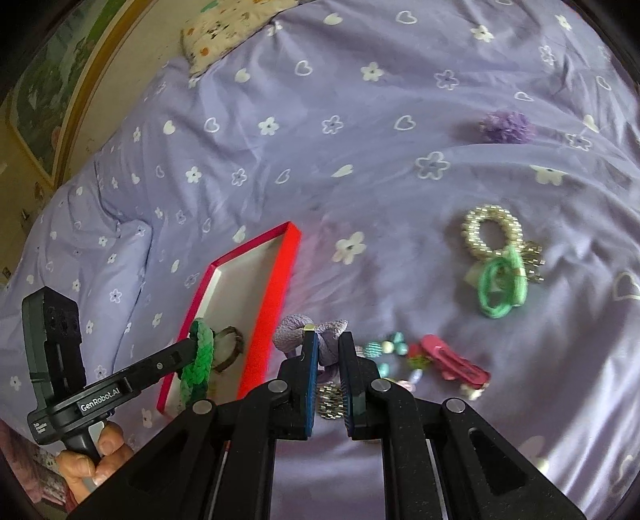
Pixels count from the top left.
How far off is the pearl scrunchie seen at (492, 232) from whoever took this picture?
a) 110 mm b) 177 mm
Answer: b
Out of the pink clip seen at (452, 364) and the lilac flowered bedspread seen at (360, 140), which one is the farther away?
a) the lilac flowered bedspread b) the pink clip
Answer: a
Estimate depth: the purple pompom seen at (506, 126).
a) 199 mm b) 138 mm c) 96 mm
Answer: a
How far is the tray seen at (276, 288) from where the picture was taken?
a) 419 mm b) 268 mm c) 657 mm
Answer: b
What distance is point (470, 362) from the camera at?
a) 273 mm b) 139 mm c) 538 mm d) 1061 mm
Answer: b
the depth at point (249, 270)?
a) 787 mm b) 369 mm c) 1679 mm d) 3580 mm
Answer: b
